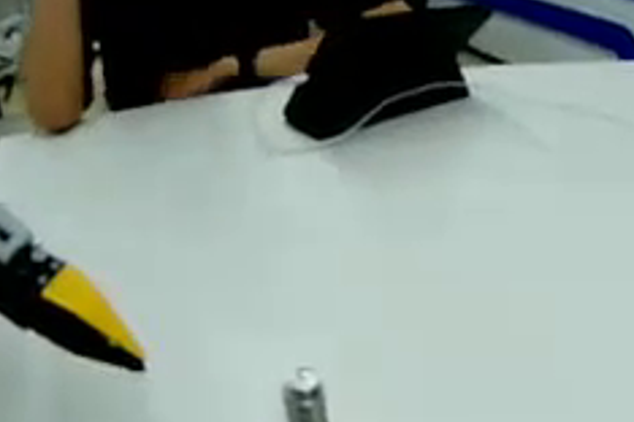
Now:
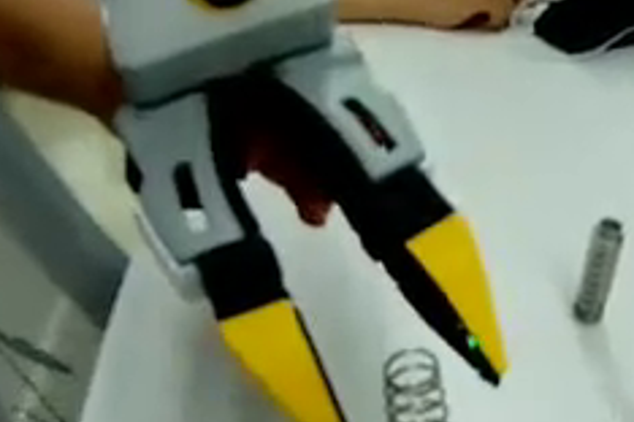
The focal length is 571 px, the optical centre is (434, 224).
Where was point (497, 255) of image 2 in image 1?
[215, 409]
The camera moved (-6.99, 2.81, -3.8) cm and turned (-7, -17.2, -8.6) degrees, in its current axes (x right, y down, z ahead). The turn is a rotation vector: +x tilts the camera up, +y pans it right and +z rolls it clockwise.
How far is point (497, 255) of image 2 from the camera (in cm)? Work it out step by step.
Match in image 1: (215, 409)
Lens distortion: too large to triangulate
Depth ≈ 31.6 cm
